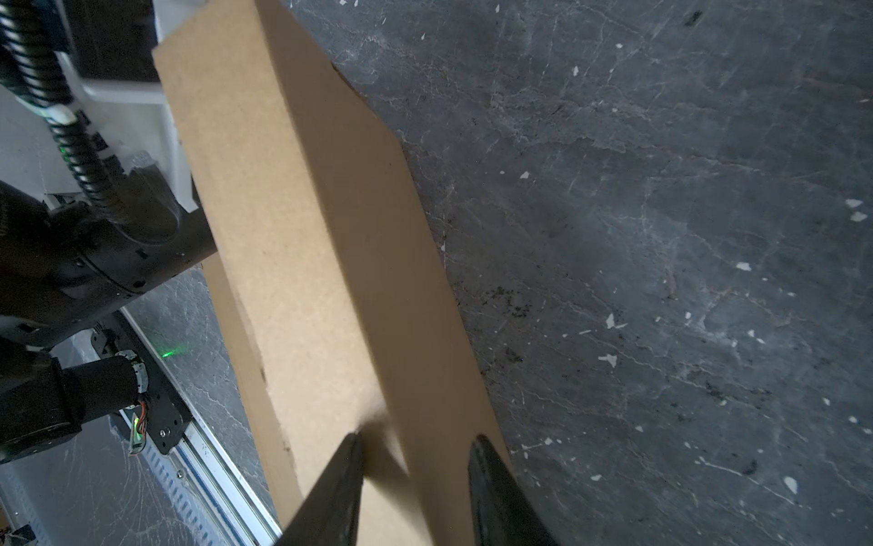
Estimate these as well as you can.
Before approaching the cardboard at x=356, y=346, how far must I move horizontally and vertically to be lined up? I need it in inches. 0.8 left, 1.1 up
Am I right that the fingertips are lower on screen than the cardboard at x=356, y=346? yes
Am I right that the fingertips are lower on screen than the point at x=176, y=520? no
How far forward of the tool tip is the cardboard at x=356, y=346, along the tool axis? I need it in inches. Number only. 0.5
